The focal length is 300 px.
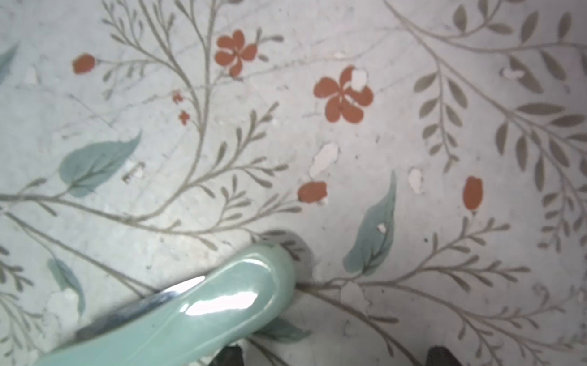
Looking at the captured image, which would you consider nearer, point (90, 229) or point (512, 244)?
point (512, 244)

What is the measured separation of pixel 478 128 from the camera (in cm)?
8.6

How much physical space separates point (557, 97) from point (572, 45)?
1.4 cm

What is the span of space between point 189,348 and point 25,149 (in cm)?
8.5

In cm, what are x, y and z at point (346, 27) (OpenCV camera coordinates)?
(1.7, -4.4, 9.3)

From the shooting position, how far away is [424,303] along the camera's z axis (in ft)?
0.302

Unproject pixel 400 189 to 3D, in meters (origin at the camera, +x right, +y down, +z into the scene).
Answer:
(0.035, 0.002, 0.092)

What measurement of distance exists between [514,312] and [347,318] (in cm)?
5.4

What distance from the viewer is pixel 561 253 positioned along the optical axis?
83 mm

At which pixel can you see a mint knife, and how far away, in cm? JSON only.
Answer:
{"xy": [162, 333], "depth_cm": 10.4}

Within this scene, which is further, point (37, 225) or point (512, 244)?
point (37, 225)

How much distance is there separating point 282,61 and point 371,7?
31 millimetres

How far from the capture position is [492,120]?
85 millimetres

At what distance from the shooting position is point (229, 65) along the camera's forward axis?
10.1cm

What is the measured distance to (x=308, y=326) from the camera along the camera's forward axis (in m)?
0.101

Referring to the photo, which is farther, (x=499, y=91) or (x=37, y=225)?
(x=37, y=225)

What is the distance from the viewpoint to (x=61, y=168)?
11.5cm

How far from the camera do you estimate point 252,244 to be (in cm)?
10.3
